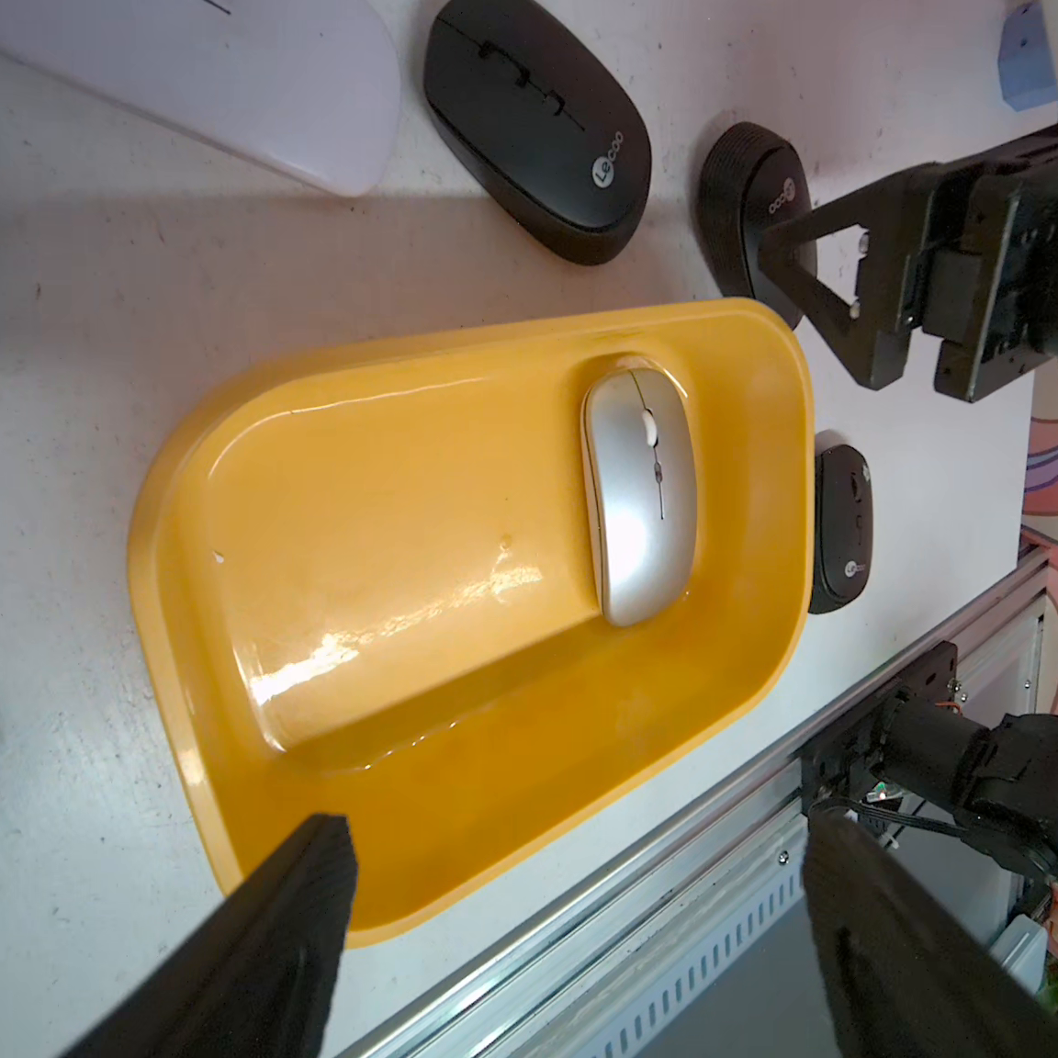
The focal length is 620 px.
Q: Tell me if the black mouse at pixel (537, 119) would slide into a 40 mm opening without touching the sides.
A: No B: Yes
A: A
Q: Depth to the black mouse at pixel (537, 119), please.
A: 60 mm B: 112 mm C: 211 mm
A: C
